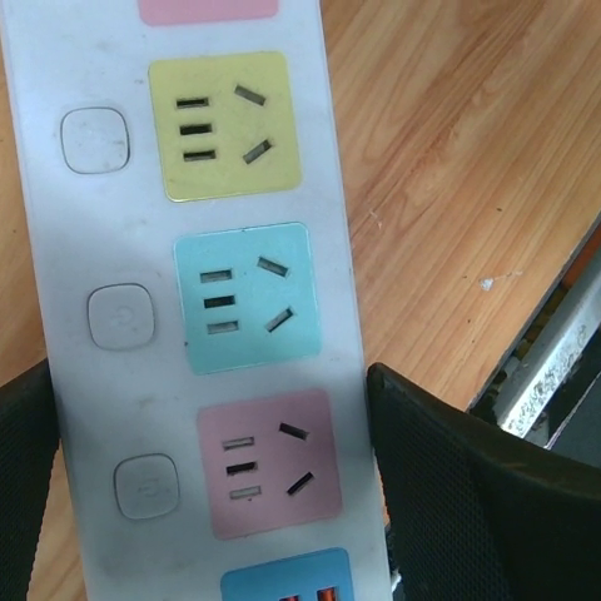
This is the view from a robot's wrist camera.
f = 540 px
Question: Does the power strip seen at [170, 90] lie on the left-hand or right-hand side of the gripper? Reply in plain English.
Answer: Compared with the jaws, the power strip seen at [170, 90] is off to the left.

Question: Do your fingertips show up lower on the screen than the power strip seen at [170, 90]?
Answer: Yes.

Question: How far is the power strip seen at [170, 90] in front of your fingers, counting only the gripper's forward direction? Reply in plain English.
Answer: The approach-axis offset between the TCP and the power strip seen at [170, 90] is 3.7 cm.

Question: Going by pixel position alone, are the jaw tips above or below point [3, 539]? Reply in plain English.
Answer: In the image, the jaw tips are above point [3, 539].

